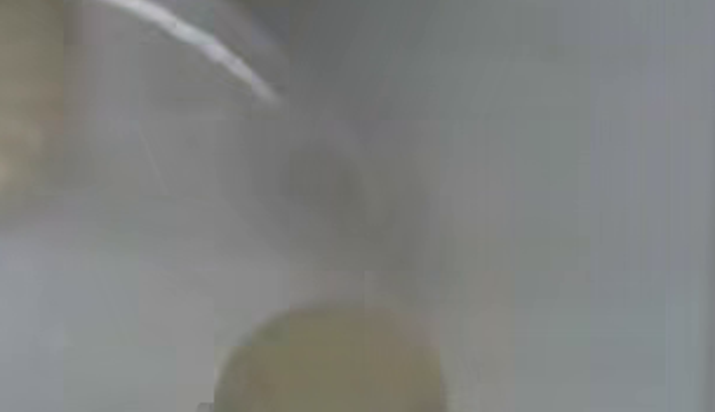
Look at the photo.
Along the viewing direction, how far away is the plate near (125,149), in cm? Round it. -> 26 cm
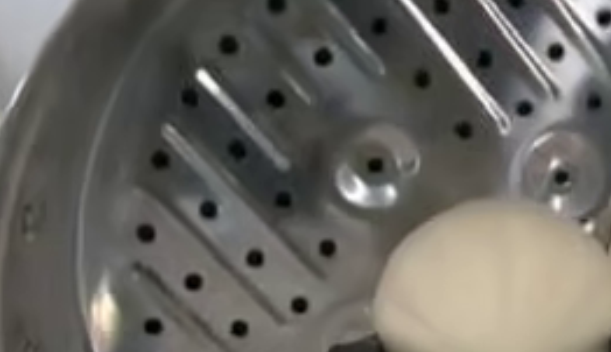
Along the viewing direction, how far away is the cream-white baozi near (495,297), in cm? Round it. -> 22 cm
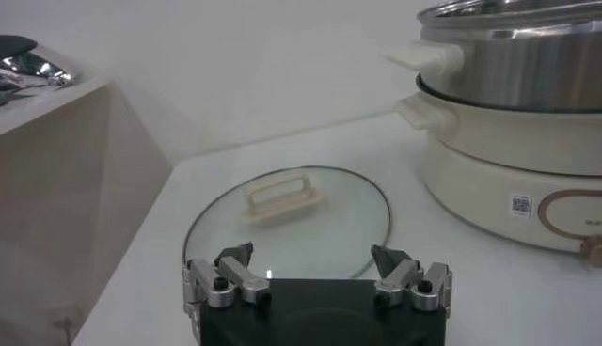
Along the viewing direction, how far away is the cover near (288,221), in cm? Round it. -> 42 cm
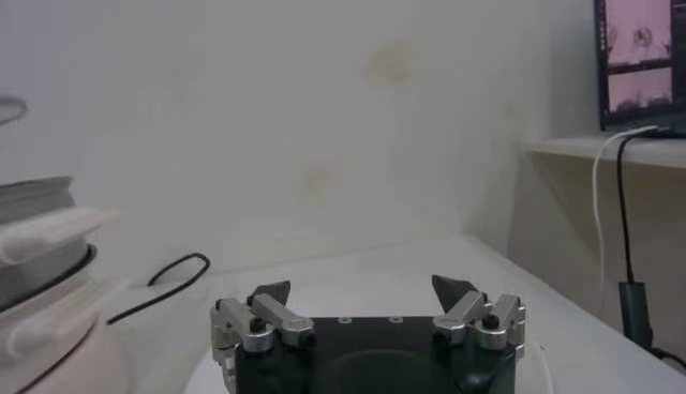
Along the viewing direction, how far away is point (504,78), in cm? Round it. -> 62 cm
